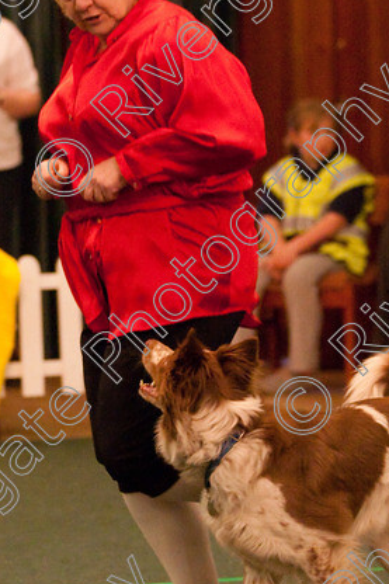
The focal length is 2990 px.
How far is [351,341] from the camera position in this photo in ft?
49.8

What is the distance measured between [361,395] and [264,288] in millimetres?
8136

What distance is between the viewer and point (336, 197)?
569 inches

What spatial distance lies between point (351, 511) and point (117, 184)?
0.87m

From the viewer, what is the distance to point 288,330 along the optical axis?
14909mm

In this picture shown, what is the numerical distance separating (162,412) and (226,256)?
347 mm

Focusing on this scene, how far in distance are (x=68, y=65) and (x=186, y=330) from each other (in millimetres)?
665

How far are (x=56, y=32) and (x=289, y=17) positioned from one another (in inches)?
56.8

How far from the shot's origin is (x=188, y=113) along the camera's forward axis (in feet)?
19.0

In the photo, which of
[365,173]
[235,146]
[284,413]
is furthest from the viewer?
[365,173]

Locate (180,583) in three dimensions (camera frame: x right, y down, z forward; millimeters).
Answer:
(-31, 637, 6524)

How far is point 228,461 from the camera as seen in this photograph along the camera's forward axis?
5.84m

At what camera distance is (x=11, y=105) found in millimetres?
14498

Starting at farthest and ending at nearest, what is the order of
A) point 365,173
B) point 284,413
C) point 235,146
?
point 365,173, point 284,413, point 235,146

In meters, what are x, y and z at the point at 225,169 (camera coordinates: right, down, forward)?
(0.06, -0.24, 5.92)

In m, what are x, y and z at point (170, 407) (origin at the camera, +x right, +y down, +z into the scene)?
(-0.05, 0.22, 5.77)

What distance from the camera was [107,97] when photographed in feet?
19.4

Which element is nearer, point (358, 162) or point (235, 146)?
point (235, 146)

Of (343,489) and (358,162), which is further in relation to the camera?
(358,162)

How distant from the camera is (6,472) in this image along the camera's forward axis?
1100cm

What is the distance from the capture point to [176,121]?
581 cm

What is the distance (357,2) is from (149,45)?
34.6 ft

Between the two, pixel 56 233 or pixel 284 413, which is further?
pixel 56 233
